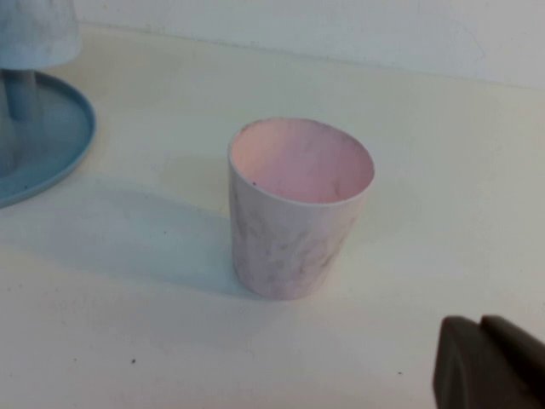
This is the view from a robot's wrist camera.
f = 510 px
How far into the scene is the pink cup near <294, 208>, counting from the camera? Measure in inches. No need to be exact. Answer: About 10 in
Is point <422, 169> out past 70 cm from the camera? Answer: No
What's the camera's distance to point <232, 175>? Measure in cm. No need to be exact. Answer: About 26 cm
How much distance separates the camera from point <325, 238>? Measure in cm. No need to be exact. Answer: About 27 cm
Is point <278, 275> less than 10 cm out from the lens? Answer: No
